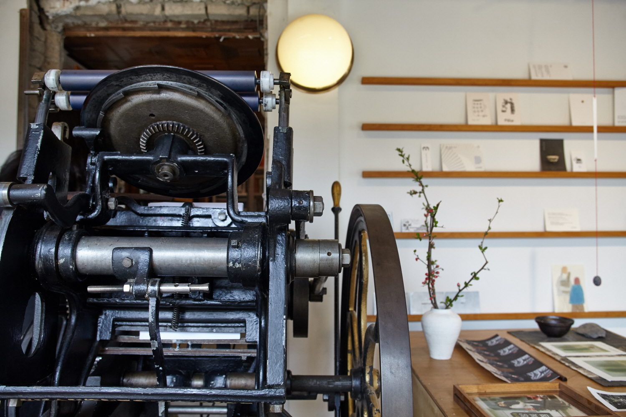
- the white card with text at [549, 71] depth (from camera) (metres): 2.20
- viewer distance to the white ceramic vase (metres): 1.55
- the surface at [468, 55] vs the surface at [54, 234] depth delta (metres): 1.23
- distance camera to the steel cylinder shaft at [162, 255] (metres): 0.95
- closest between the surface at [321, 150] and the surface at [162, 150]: surface at [162, 150]
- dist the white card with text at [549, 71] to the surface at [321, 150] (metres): 1.14
